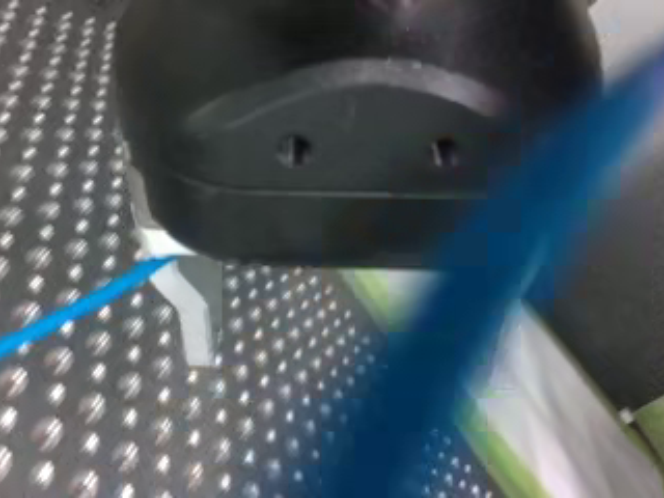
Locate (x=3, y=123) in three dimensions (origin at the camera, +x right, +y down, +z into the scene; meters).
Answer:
(-0.134, -0.051, 0.254)

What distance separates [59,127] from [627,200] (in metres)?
0.699

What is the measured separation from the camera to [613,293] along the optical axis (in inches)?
32.34

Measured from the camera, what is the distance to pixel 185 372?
24.9 cm

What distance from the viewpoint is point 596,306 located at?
2.727 feet

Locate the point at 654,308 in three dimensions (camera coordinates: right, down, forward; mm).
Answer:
(404, 75, 810)

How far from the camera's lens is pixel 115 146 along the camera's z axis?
300mm

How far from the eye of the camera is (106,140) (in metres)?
0.299

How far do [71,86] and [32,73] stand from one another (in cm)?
2.0

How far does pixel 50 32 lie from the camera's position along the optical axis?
31.3cm

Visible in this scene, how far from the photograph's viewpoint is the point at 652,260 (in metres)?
0.796

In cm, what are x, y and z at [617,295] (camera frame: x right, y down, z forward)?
(36.2, 6.0, 82.0)

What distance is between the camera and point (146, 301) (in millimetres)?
256

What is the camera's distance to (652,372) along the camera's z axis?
2.724 feet
